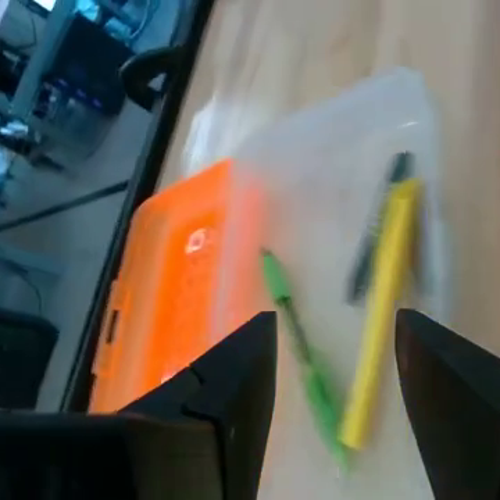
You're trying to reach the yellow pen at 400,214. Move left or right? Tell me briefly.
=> Should be right.
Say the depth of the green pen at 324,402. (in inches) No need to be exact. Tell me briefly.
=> I'd say 9 inches.
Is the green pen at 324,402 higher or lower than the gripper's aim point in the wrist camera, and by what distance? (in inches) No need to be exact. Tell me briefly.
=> Go 4 inches down.
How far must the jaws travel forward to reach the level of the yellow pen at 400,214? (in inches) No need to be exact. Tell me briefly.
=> It's 5 inches.
